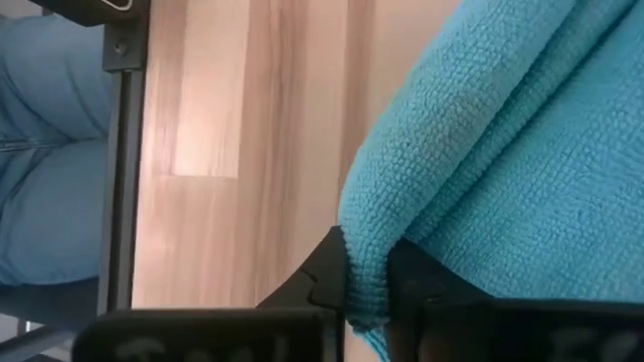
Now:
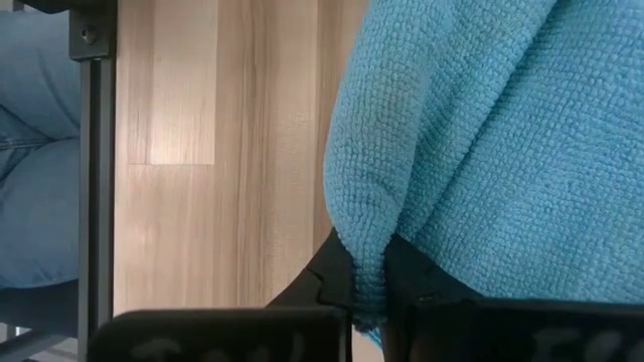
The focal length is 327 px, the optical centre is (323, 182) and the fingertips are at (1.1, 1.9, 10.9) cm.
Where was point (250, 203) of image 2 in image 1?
[272, 218]
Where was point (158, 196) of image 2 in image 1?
[181, 207]
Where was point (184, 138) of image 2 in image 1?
[209, 150]
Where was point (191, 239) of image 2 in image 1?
[212, 250]
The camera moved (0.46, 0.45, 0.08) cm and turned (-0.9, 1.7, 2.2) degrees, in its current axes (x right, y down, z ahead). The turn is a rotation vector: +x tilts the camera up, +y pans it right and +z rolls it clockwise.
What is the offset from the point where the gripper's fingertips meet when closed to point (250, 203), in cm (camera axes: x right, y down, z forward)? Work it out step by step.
In image 1: (272, 218)
Lens distortion: small
Corrected for the turn = (272, 218) rotated by (0.9, -1.7, -2.2) degrees = (263, 215)
Parallax in x = 263 - 250 = 13 px
Pixels from centre = 263 - 323 = -60 px
Depth = (focal length × move right - pixels from centre × move ahead) / parallax = (327 × 0.46 - (-60) × 0.08) / 13 = (150.42 - (-4.8)) / 13 = 155.22 / 13 = 11.9 cm
Right of the camera = (x - centre x) × depth / focal length = (250 - 323) × 11.9 / 327 = -2.7 cm
Down from the camera = (y - centre y) × depth / focal length = (203 - 182) × 11.9 / 327 = 0.8 cm
Offset = (right, down, depth) - fingertips = (-2.7, 0.8, 11.9) - (1.1, 1.9, 10.9) = (-3.8, -1.1, 1.0) cm
Between the fingers? maybe
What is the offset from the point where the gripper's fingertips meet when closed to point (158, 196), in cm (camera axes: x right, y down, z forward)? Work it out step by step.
In image 1: (181, 207)
Lens distortion: small
Corrected for the turn = (181, 207) rotated by (0.9, -1.7, -2.2) degrees = (170, 208)
Parallax in x = 170 - 158 = 12 px
Pixels from centre = 170 - 323 = -153 px
Depth = (focal length × move right - pixels from centre × move ahead) / parallax = (327 × 0.46 - (-153) × 0.08) / 12 = (150.42 - (-12.24)) / 12 = 162.66 / 12 = 13.6 cm
Right of the camera = (x - centre x) × depth / focal length = (158 - 323) × 13.6 / 327 = -6.9 cm
Down from the camera = (y - centre y) × depth / focal length = (196 - 182) × 13.6 / 327 = 0.6 cm
Offset = (right, down, depth) - fingertips = (-6.9, 0.6, 13.6) - (1.1, 1.9, 10.9) = (-8.0, -1.3, 2.7) cm
Between the fingers? no
